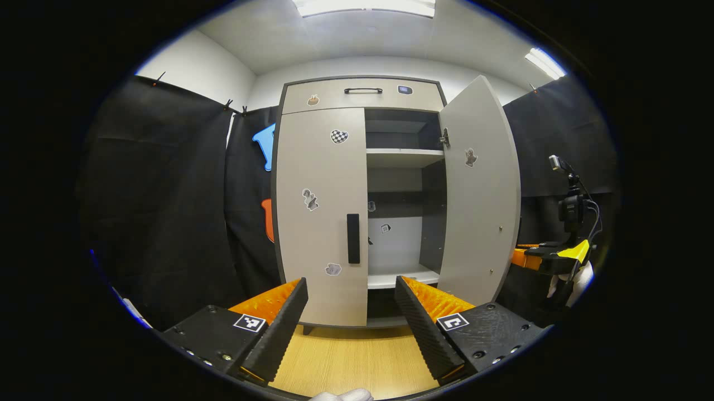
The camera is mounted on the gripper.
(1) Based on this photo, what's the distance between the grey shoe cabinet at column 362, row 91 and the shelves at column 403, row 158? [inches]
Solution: About 10.0 in.
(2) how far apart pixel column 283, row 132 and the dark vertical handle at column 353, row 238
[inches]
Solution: ~14.2 in
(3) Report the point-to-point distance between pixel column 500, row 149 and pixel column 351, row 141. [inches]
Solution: They're about 13.1 in apart.
